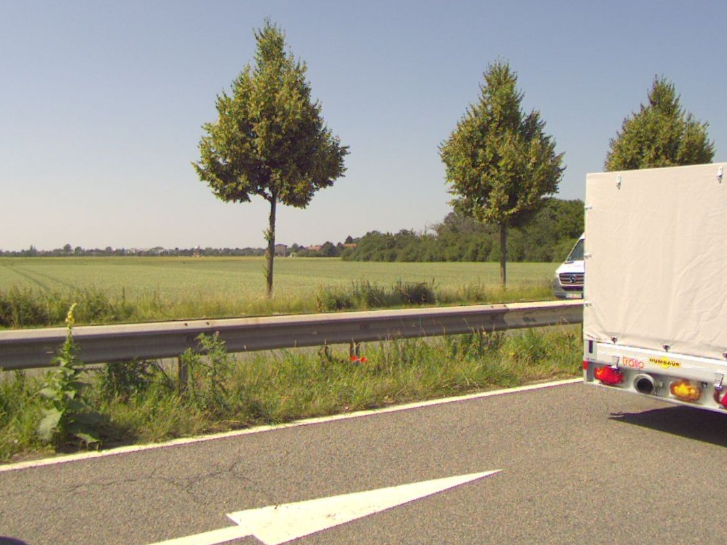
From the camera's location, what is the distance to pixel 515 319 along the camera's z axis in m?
8.78

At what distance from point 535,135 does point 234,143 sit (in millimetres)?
15477

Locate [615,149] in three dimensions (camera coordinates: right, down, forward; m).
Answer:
(13.41, -6.44, 38.38)

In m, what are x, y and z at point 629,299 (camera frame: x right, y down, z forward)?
(2.12, 0.20, 5.82)

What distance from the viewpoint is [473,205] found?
29264 millimetres

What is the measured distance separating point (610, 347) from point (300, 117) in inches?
717

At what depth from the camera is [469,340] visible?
8233mm

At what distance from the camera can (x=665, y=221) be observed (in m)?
5.59

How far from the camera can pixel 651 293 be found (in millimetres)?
5716

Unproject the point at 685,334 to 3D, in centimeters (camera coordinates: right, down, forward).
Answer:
(239, 44, 549)

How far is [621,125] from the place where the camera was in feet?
130

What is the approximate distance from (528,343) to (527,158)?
20.4 metres

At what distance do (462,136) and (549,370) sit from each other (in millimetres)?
23857

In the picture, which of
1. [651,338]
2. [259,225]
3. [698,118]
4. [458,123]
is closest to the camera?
[651,338]

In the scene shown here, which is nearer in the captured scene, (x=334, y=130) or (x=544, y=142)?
(x=334, y=130)

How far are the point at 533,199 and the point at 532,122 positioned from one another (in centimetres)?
335

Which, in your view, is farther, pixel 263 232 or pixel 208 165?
pixel 263 232

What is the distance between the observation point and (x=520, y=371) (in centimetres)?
789

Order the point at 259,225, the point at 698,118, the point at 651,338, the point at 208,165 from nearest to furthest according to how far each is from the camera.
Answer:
the point at 651,338 → the point at 208,165 → the point at 259,225 → the point at 698,118

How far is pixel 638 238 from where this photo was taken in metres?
5.72

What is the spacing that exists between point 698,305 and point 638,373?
715 mm

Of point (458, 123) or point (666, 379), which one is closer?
point (666, 379)

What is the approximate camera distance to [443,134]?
31.9m
